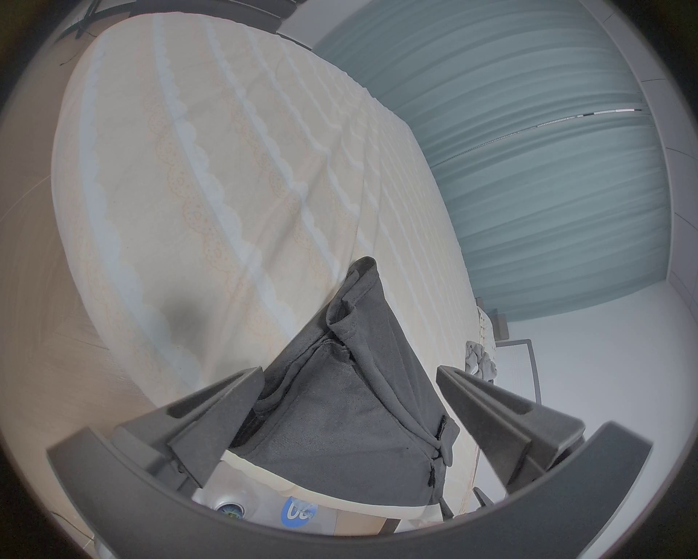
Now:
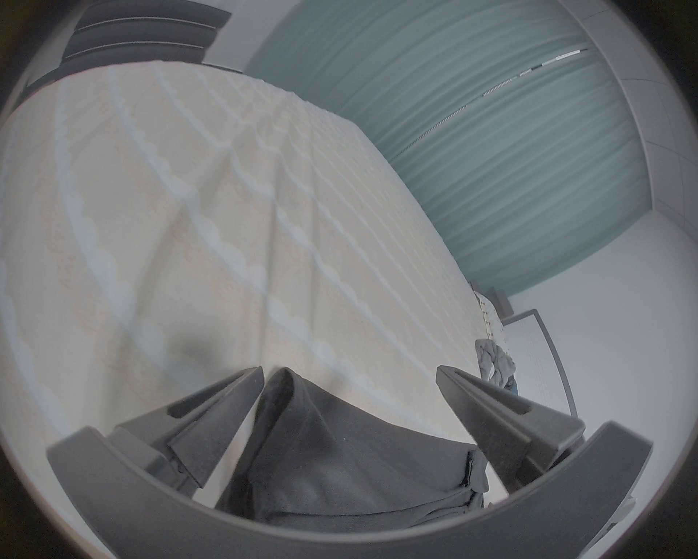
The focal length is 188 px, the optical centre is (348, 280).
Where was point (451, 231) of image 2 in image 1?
[470, 246]
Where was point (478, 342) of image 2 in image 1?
[469, 342]
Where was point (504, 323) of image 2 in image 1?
[497, 344]
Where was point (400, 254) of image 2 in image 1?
[425, 241]
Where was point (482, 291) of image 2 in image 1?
[486, 309]
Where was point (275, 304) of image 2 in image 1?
[360, 230]
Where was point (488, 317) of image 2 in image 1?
[484, 332]
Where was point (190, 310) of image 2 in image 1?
[326, 213]
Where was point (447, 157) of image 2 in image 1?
[484, 177]
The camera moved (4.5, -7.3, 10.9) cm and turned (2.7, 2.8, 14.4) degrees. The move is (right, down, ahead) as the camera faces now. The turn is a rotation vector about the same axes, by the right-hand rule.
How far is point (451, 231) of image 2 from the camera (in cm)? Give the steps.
In image 1: (470, 246)
Lens distortion: too large to triangulate
Estimated depth ~ 136.1 cm
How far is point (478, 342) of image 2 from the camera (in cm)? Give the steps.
In image 1: (469, 342)
Lens distortion: too large to triangulate
Estimated depth ~ 63.0 cm
